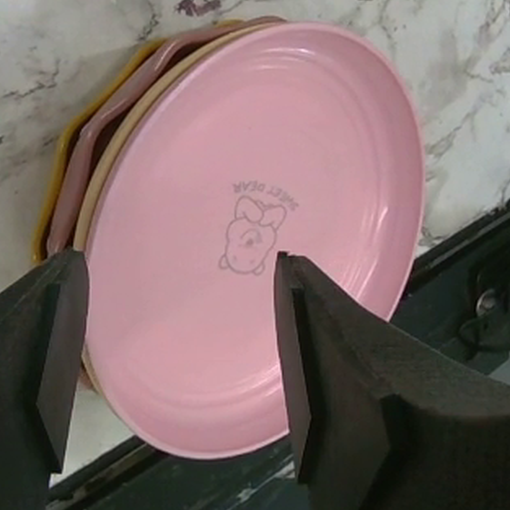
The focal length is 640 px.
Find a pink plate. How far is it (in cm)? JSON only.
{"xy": [281, 147], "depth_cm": 29.5}
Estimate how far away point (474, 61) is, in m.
0.456
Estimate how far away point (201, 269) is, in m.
0.286
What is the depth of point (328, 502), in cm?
9.7
